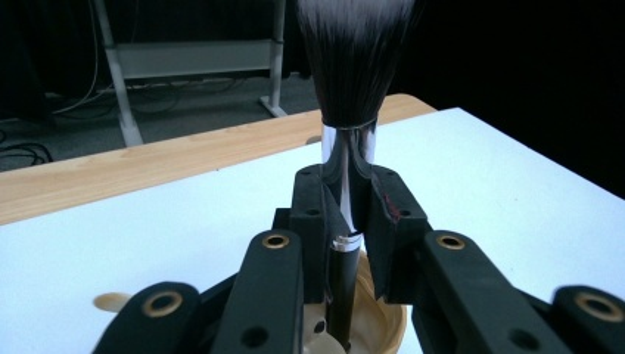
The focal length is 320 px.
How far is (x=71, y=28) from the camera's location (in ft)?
4.535

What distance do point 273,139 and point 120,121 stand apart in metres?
1.370

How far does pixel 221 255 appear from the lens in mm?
239

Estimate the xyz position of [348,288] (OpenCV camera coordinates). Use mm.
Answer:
(12, 36, 104)

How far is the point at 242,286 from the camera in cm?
5.8

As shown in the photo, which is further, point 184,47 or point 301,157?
point 184,47

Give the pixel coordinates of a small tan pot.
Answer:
(375, 316)

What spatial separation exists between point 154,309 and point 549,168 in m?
0.482

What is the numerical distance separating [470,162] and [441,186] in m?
0.076

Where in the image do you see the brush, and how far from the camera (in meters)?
[350,89], 0.078 meters

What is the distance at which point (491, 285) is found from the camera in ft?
0.191

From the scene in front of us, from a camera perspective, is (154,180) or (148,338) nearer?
(148,338)

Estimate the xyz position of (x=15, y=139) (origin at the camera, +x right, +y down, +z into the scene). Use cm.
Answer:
(-127.6, -16.5, 136.3)

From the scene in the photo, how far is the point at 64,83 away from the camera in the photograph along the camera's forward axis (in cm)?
149.9

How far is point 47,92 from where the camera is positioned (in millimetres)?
1515

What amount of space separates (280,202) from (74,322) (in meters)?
0.164

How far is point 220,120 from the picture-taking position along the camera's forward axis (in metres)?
1.723

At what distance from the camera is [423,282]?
0.075 m

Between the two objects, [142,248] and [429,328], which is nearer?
[429,328]
